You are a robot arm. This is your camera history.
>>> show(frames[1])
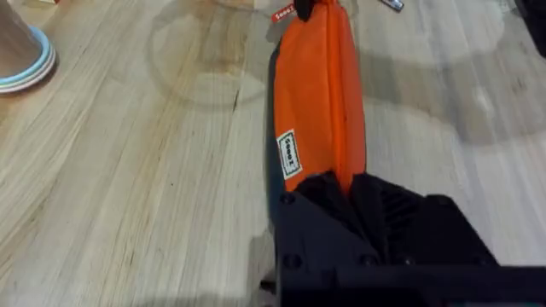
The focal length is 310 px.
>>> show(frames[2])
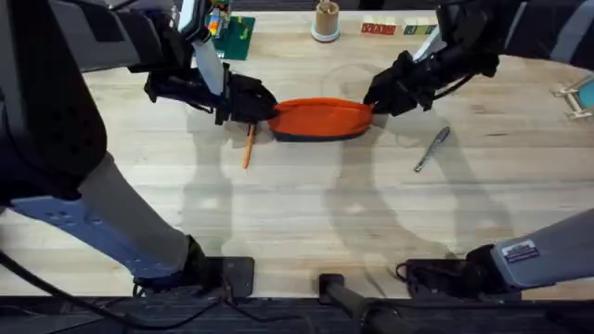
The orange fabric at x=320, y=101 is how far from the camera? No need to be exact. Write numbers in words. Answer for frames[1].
Twenty-two centimetres.
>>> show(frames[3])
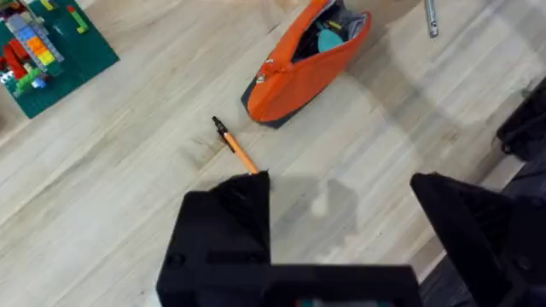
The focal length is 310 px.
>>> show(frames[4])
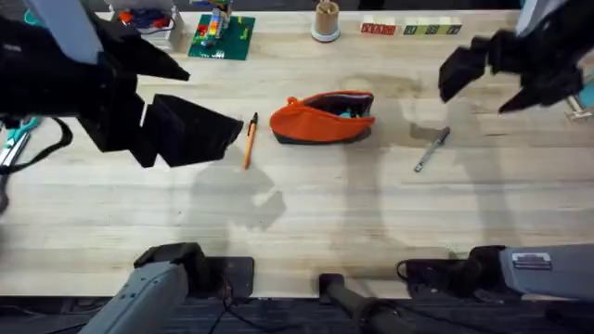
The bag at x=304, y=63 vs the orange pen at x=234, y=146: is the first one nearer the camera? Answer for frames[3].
Yes.
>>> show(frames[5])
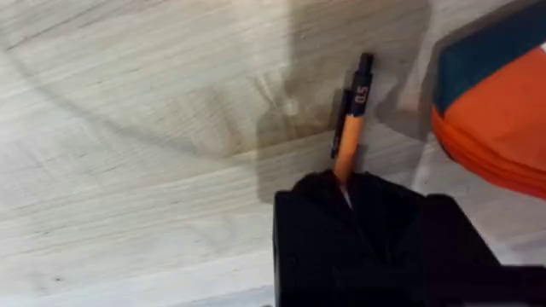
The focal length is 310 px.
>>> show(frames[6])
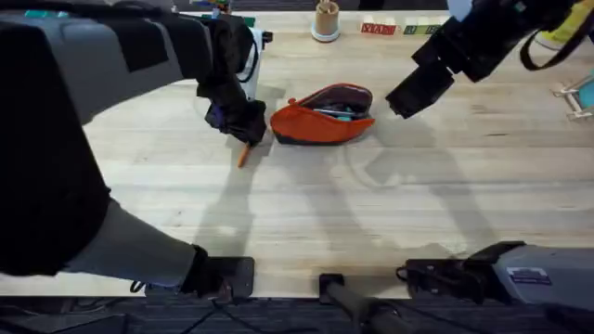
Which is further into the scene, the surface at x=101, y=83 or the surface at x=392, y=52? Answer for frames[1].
The surface at x=392, y=52.
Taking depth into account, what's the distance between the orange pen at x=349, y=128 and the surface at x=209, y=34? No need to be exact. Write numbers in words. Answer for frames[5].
Nine centimetres.
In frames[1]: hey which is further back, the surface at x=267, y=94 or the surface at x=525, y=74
The surface at x=525, y=74.
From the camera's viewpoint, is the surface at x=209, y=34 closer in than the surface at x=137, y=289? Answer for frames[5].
Yes.
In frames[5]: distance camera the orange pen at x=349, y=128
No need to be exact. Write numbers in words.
Eighteen centimetres.
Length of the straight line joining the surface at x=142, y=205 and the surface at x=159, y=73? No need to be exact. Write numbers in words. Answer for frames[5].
Ten centimetres.
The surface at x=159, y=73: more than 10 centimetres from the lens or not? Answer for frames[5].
Yes.
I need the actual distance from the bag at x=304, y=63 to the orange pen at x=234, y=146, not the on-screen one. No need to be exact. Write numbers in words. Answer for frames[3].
Sixteen centimetres.
